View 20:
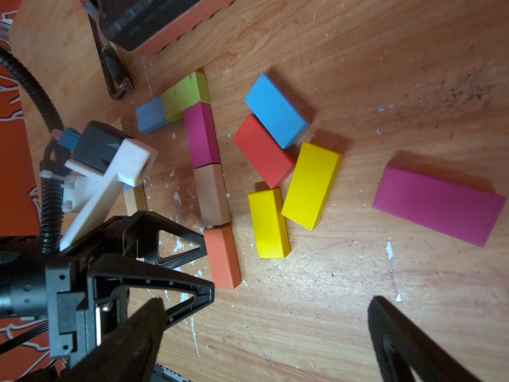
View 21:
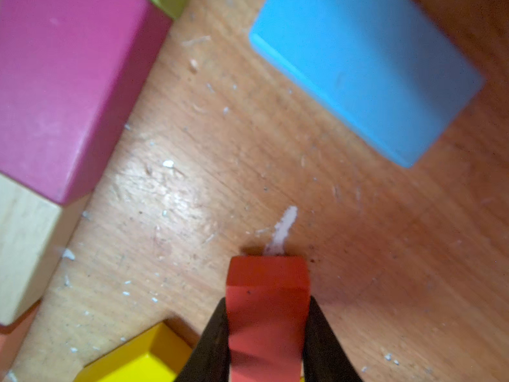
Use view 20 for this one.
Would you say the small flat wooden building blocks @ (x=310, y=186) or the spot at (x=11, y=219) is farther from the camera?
spot at (x=11, y=219)
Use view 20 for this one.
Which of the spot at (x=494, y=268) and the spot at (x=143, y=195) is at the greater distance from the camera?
spot at (x=143, y=195)
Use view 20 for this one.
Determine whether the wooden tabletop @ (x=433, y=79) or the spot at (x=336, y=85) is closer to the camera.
wooden tabletop @ (x=433, y=79)
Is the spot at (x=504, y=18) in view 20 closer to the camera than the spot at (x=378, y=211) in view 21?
no
